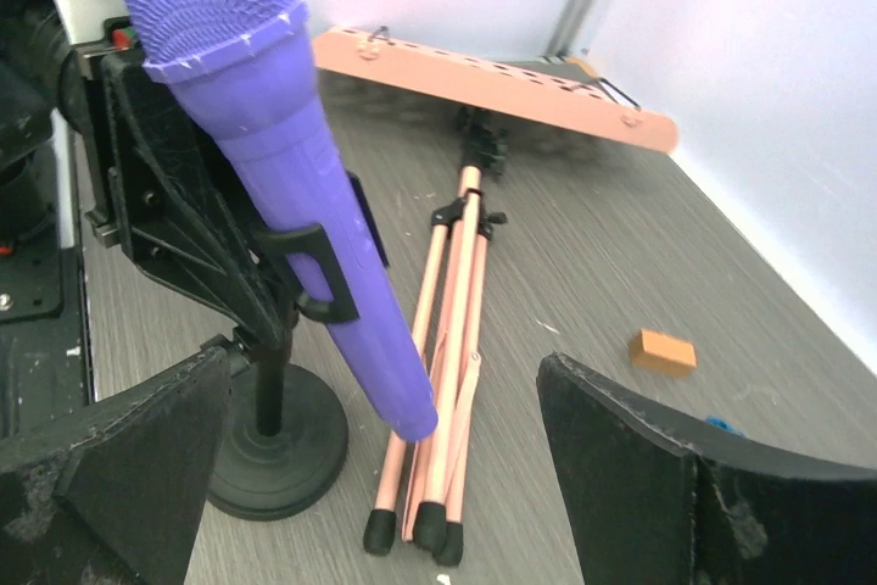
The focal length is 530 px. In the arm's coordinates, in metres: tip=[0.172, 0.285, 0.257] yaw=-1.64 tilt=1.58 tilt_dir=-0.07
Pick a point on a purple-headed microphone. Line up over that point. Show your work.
Purple-headed microphone: pixel (229, 51)
Going straight down, the gripper lands at: (315, 572)
Offset right in the picture ≈ -0.051 m
Offset up in the picture ≈ 0.053 m
Picture right, in the arm's axes = (cos(yaw), sin(yaw)) = (cos(-1.64), sin(-1.64)) = (-0.069, -0.998)
Picture up, in the arm's axes = (-sin(yaw), cos(yaw)) = (0.998, -0.069)
Move = offset right × picture right + offset up × picture up = -0.051 × (-0.069, -0.998) + 0.053 × (0.998, -0.069) = (0.056, 0.047) m
Goal = tip + move = (0.172, 0.285) + (0.056, 0.047) = (0.228, 0.332) m
Distance to move = √(0.056² + 0.047²) = 0.073 m
Lined up before moving (within 0.02 m)? 0.073 ≥ 0.02, so no
